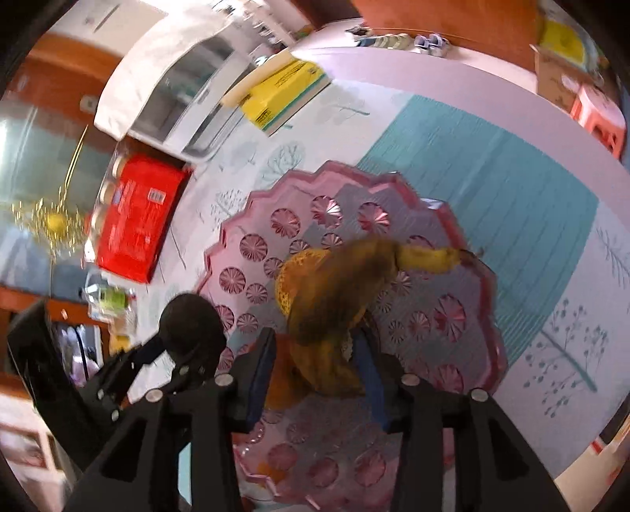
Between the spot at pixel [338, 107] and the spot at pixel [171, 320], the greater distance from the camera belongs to the spot at pixel [338, 107].
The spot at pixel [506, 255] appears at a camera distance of 14.2 cm.
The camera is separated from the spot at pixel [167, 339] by 15.6 cm.
